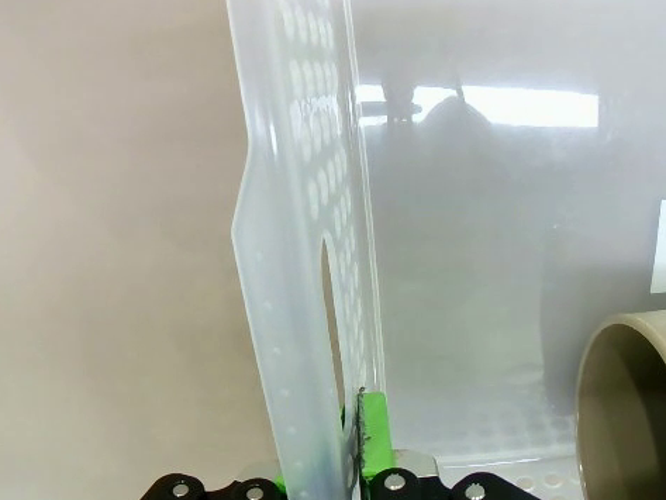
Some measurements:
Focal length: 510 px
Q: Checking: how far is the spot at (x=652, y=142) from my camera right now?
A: 14.7 cm.
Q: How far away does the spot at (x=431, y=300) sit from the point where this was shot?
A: 17.7 cm.
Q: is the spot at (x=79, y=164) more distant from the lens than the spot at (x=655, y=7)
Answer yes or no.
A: Yes.
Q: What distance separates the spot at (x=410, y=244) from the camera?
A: 17.2 cm.
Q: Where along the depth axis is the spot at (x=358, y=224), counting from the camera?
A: 16.4 cm.
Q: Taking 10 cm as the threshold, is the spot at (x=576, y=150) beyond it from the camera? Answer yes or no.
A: Yes.
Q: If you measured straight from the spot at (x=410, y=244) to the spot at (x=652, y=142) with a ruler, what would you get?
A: 9.2 cm.
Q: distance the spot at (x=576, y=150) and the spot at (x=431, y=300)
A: 7.2 cm.
